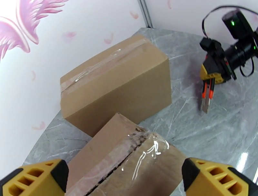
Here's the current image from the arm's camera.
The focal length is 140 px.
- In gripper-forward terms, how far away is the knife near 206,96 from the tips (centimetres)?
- 21.4 centimetres
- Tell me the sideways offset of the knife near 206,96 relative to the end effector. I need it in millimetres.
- right: 206 millimetres
